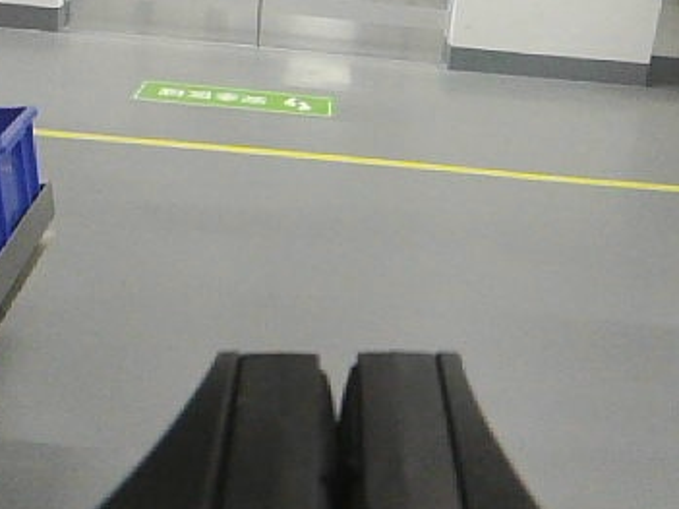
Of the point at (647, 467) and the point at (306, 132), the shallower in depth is the point at (647, 467).
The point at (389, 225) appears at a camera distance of 260cm.
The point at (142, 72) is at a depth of 380cm.
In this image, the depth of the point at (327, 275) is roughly 228cm.
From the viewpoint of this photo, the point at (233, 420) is 11cm away.
